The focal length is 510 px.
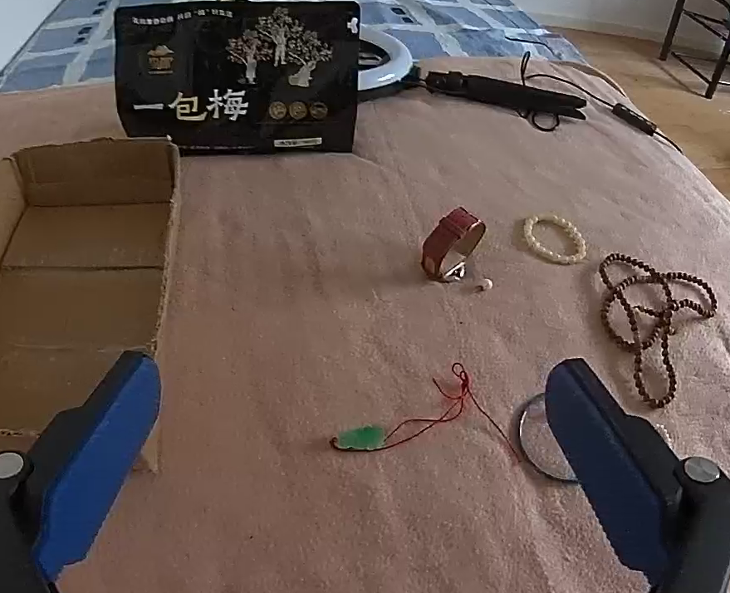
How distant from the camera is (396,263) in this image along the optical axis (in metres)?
0.407

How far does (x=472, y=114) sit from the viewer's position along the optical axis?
0.578m

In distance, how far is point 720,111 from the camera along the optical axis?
4.857 ft

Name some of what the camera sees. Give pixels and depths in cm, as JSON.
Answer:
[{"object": "green pendant", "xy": [363, 436], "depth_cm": 30.8}]

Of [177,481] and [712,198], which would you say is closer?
[177,481]

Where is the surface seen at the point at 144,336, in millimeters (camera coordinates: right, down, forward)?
(-151, 31, 332)

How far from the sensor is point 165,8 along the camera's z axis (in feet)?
1.265

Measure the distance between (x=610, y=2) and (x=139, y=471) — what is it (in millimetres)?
2298

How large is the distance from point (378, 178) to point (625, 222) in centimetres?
25.6

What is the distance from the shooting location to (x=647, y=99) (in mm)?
1436

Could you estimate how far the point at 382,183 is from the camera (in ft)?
1.555

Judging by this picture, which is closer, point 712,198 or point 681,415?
point 681,415

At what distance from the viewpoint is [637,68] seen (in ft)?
5.288

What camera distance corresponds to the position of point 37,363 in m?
0.303

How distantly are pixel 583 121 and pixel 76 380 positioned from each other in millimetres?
631

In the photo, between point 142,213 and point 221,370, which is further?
point 142,213

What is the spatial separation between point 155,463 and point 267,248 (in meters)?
0.196

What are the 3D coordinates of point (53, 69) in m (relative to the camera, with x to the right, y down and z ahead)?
(-0.470, -0.325, 0.609)
